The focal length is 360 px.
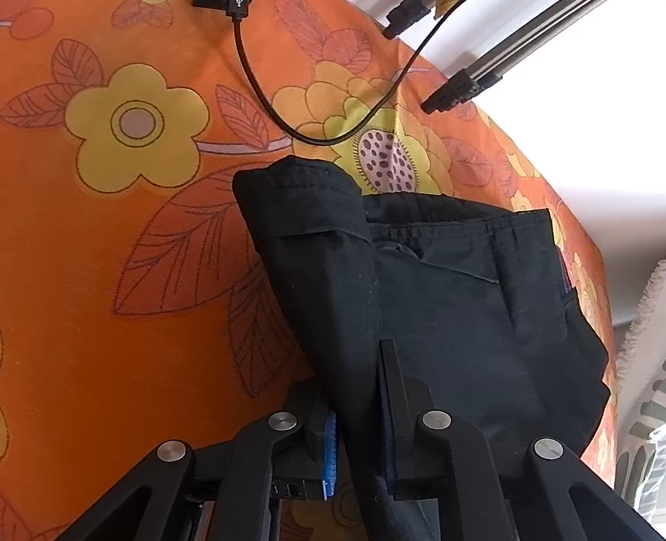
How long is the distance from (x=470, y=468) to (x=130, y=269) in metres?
0.128

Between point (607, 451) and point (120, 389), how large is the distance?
0.606m

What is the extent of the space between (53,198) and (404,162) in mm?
211

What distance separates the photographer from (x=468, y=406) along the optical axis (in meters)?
0.193

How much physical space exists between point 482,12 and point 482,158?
0.149 m

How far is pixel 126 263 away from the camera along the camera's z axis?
123 mm

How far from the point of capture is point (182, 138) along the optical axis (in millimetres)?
149

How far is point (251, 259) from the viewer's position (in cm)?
15.4

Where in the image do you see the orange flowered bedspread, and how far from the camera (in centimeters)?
(70, 195), 11.4 centimeters

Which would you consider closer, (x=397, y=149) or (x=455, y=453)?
(x=455, y=453)

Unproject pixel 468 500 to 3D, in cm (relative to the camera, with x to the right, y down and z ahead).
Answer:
(2.4, 4.2, 5.3)

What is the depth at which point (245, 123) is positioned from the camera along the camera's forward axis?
17.1 centimetres

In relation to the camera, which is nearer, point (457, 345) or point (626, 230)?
point (457, 345)

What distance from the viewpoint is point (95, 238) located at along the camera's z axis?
118 millimetres

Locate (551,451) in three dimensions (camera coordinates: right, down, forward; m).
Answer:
(0.047, 0.040, 0.061)

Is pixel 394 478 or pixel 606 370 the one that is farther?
pixel 606 370

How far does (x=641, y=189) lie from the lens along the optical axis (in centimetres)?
39.6

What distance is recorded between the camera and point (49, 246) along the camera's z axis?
105 mm

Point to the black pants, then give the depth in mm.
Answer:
[460, 290], 215 mm
